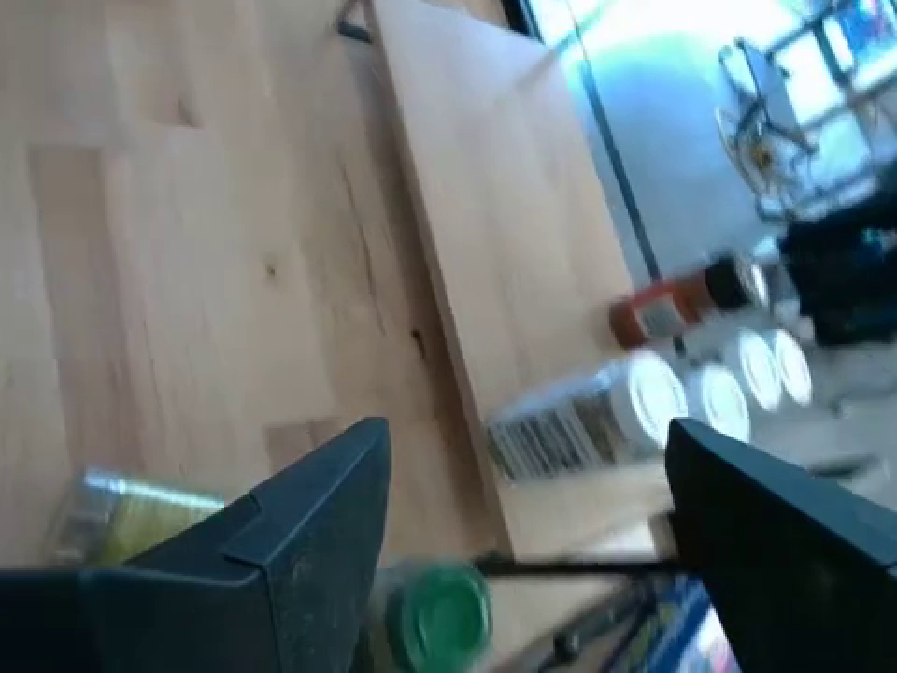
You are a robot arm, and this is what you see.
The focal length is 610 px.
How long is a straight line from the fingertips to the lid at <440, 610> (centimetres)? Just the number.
15.3
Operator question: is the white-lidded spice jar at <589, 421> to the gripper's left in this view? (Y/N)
N
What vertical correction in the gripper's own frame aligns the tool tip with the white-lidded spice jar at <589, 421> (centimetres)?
8.6 down
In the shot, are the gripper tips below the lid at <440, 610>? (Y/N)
N
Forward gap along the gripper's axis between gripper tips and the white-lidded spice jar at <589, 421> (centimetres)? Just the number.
16.8
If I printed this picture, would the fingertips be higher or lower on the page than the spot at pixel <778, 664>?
higher
